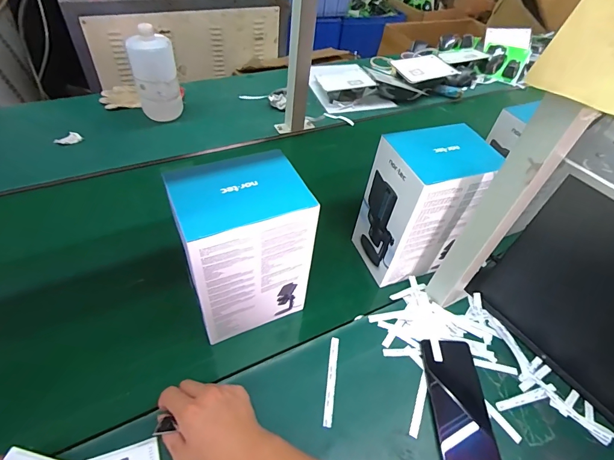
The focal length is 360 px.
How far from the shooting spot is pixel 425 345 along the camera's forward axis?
21.33 inches

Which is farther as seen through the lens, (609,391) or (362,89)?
(362,89)

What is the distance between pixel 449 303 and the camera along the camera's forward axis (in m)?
0.597

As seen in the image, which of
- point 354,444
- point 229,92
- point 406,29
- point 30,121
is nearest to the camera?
point 354,444

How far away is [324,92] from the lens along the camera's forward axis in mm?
1034

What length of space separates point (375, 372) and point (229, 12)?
6.482 feet

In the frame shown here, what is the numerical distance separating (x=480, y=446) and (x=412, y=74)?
3.316ft

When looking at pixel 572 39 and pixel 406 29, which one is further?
pixel 406 29

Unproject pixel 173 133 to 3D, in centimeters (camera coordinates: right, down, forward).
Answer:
(-35.4, -25.5, 94.6)

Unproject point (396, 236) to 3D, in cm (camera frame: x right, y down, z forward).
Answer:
(13.4, 1.0, 53.3)

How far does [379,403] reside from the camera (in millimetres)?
485

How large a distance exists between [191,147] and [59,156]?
1.024ft

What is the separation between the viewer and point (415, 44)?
135.9 cm

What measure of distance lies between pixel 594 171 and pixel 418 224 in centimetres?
20.3

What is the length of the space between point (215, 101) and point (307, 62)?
340 mm

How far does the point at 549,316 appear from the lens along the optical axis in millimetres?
576

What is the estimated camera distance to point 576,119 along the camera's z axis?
1.100 ft

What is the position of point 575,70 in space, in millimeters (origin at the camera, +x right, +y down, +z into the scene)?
(220, -130, 293)

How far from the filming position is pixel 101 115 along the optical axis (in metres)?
0.938

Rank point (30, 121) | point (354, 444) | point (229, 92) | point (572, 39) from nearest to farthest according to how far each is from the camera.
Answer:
point (572, 39) < point (354, 444) < point (30, 121) < point (229, 92)

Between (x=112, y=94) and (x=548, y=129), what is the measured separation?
39.73 inches

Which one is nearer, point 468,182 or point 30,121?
point 468,182

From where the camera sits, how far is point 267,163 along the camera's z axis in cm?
44.3
